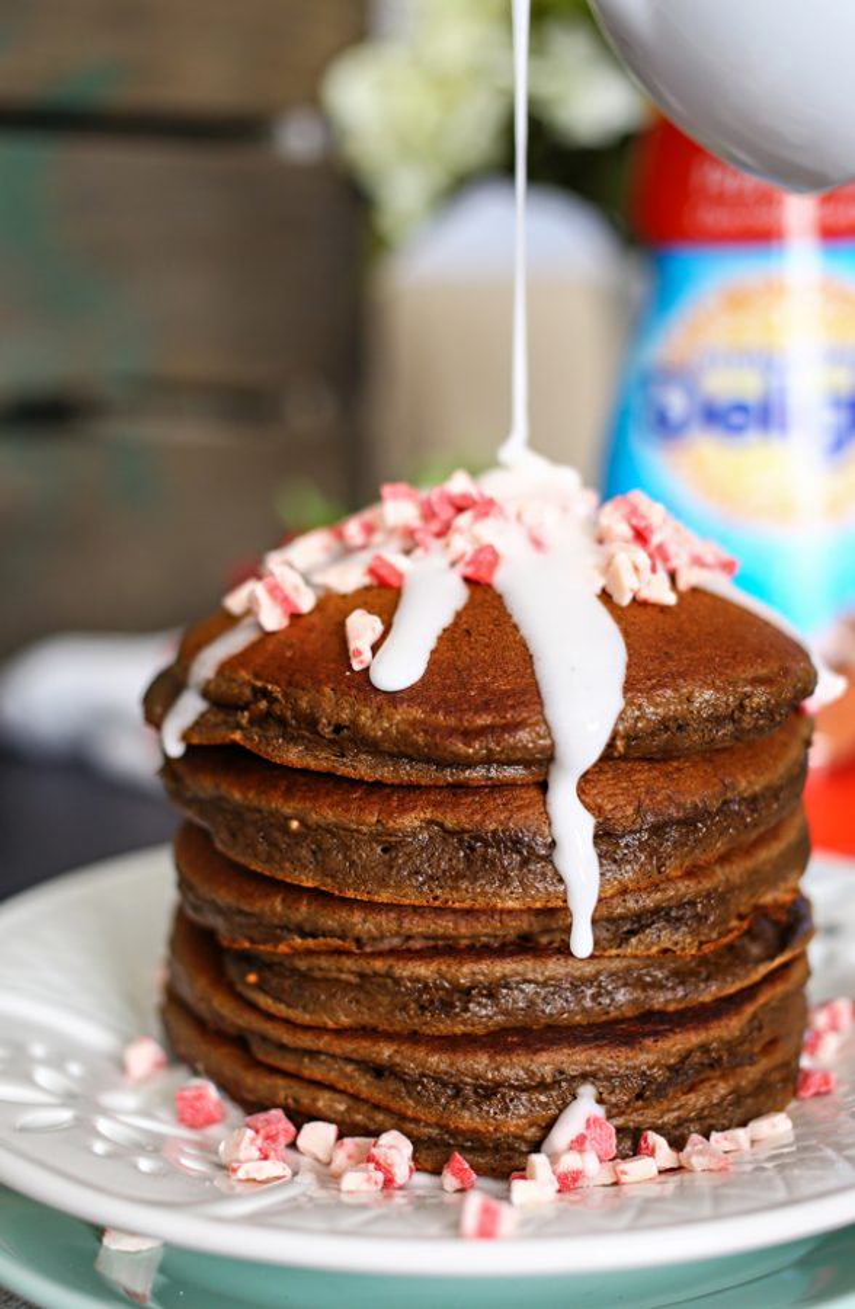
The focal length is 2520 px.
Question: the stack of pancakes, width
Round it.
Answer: 10 cm

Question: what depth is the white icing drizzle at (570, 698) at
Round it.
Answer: 41 cm

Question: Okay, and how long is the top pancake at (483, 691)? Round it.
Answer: 11 cm

